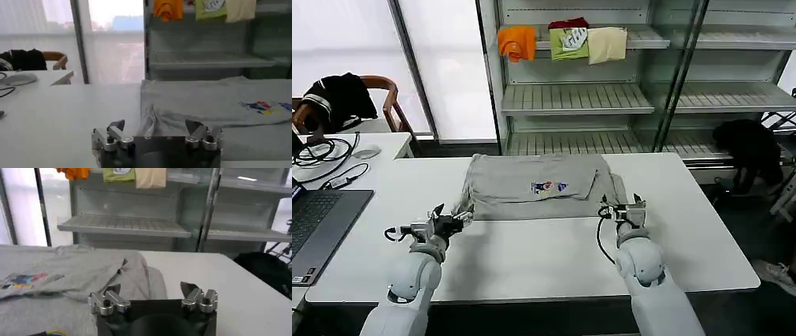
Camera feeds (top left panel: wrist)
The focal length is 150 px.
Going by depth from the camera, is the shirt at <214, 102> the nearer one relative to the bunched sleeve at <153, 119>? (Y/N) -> N.
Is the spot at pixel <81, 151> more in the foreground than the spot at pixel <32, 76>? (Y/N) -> Y.
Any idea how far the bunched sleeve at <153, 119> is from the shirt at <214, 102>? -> Approximately 182mm.
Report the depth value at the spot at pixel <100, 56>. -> Roughly 1642mm.
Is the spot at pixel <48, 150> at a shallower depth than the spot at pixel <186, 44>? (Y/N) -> Y.
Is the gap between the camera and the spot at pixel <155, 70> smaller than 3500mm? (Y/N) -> Y.
